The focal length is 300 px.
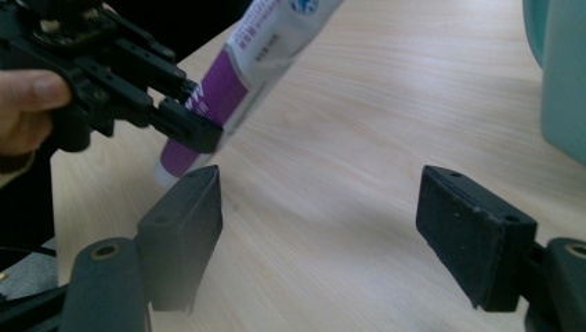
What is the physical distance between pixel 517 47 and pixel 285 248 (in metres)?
0.242

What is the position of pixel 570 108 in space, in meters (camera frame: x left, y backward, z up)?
(-0.135, -0.145, 0.028)

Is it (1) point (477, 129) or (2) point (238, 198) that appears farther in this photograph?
(2) point (238, 198)

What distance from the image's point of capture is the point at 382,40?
330 millimetres

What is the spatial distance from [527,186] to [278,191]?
15.6 centimetres

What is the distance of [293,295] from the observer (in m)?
0.171

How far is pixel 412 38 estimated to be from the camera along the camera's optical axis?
1.014ft

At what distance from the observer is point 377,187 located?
20.0 centimetres

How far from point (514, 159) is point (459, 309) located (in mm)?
96

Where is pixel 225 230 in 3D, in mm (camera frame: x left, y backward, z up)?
(50, -226, -49)

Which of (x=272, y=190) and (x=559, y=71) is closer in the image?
(x=559, y=71)

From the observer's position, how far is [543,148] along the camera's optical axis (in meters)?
0.173

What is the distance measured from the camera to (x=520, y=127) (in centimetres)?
18.9

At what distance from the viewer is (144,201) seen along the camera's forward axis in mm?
300

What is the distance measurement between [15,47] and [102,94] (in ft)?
0.148

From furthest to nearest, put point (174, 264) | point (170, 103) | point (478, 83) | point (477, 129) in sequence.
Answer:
1. point (478, 83)
2. point (477, 129)
3. point (170, 103)
4. point (174, 264)

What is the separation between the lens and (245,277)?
0.628 feet

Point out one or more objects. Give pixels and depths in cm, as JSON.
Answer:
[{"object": "gripped tube", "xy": [256, 47], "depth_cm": 14.7}]
